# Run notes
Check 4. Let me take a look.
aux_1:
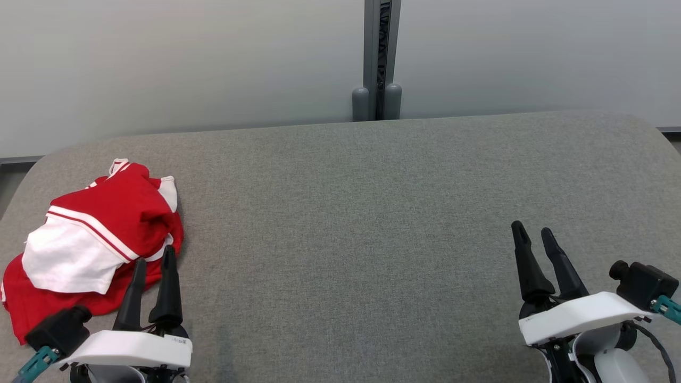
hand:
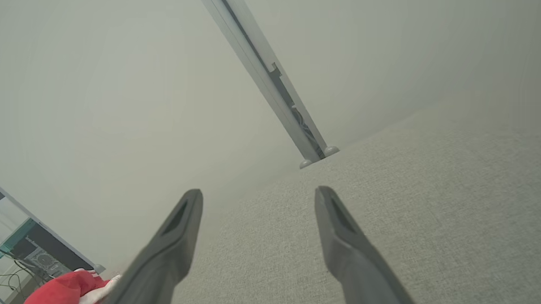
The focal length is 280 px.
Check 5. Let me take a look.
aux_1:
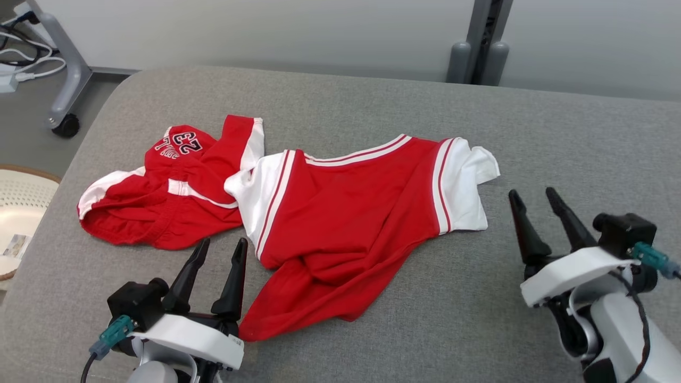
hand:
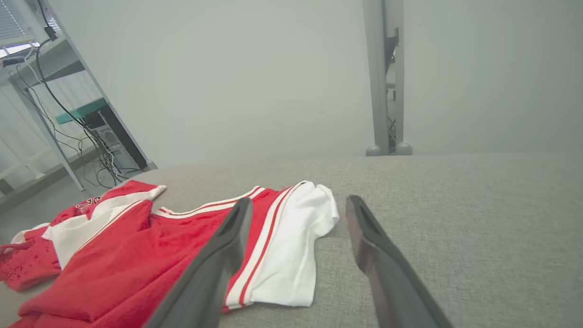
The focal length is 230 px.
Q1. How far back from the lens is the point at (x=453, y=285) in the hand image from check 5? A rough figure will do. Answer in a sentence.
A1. The camera sees the point at (x=453, y=285) in the hand image from check 5 at a depth of 154 millimeters.

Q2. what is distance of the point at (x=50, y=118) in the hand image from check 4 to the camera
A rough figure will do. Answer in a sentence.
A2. The depth of the point at (x=50, y=118) in the hand image from check 4 is 746 millimeters.

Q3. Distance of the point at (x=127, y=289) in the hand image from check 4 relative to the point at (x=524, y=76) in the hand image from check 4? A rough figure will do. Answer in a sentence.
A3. The point at (x=524, y=76) in the hand image from check 4 and the point at (x=127, y=289) in the hand image from check 4 are 457 millimeters apart.

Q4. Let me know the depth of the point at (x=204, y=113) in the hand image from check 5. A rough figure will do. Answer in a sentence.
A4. As far as I can tell, the point at (x=204, y=113) in the hand image from check 5 is 758 millimeters from the camera.

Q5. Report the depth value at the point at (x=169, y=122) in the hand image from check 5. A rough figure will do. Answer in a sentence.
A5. The distance between the camera and the point at (x=169, y=122) in the hand image from check 5 comes out to 834 millimeters.

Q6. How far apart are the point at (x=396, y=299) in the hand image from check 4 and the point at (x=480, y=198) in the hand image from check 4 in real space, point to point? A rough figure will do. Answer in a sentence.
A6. The straight-line distance between the point at (x=396, y=299) in the hand image from check 4 and the point at (x=480, y=198) in the hand image from check 4 is 224 millimeters.

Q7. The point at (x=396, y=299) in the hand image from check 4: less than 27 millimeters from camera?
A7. No.

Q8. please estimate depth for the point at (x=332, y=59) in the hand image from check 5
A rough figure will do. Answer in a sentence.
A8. The z-distance from the camera to the point at (x=332, y=59) in the hand image from check 5 is 541 millimeters.

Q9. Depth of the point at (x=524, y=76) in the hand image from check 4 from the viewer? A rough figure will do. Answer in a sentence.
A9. Looking through the camera, the point at (x=524, y=76) in the hand image from check 4 is about 344 millimeters away.

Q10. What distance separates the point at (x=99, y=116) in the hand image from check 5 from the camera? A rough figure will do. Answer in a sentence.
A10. From the lens, the point at (x=99, y=116) in the hand image from check 5 is about 1275 millimeters away.

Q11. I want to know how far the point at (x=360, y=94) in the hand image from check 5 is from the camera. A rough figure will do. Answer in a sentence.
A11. The depth of the point at (x=360, y=94) in the hand image from check 5 is 560 millimeters.

